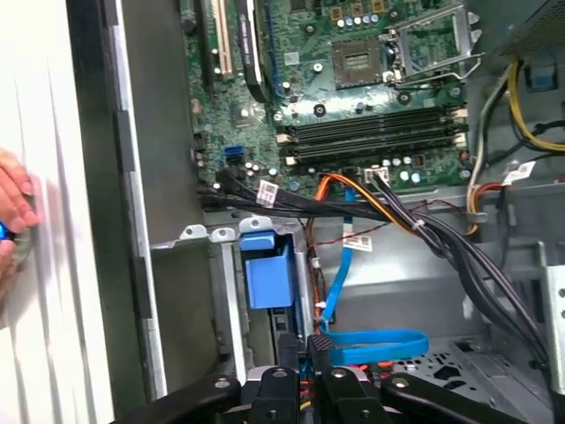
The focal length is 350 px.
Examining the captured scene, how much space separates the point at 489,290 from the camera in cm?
20.9

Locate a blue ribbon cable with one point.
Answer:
(371, 340)

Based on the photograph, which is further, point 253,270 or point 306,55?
point 306,55

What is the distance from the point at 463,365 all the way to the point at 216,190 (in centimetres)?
25.9

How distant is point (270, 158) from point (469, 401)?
257 mm

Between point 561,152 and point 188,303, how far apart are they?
0.306m

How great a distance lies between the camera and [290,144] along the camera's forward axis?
317 mm

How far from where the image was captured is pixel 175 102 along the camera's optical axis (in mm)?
283

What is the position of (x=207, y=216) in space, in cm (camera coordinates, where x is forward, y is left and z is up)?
(33.9, 7.1, -0.1)

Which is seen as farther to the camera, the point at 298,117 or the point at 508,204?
the point at 298,117

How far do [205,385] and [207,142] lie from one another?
0.259 metres

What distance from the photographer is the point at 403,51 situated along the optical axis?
0.992ft

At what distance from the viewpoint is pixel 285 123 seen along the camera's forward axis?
322 millimetres

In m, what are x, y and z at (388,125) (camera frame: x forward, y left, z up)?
(0.306, -0.095, 0.079)

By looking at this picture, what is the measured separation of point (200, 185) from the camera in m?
0.324

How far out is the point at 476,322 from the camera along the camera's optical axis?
0.318 metres

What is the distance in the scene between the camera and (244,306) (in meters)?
0.191

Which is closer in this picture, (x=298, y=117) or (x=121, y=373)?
(x=121, y=373)
